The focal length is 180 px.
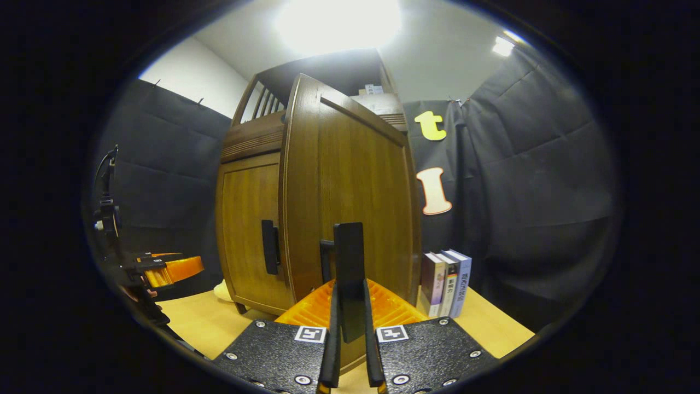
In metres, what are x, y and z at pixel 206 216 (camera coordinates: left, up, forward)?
(0.936, -0.112, 0.848)

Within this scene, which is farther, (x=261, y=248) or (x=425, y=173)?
(x=425, y=173)

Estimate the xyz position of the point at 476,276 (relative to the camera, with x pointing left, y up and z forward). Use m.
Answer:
(-0.714, -0.488, 0.725)

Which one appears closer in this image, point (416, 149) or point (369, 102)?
point (369, 102)

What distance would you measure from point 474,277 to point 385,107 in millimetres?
1051

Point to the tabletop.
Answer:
(202,323)

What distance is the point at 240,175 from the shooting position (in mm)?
398

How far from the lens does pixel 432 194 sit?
2.978ft

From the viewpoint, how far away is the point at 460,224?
85.0cm

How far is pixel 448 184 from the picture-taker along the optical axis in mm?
882

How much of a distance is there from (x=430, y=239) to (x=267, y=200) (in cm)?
84.9

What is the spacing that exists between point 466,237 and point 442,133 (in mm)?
756

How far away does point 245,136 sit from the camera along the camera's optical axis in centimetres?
41.3

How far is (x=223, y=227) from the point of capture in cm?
39.1

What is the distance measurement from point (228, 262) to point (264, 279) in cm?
13.6

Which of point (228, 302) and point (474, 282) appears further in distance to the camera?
point (474, 282)

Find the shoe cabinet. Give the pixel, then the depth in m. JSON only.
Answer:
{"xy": [249, 164], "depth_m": 0.396}

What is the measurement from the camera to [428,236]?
0.889 meters

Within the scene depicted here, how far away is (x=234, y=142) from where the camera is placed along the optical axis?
1.371 ft
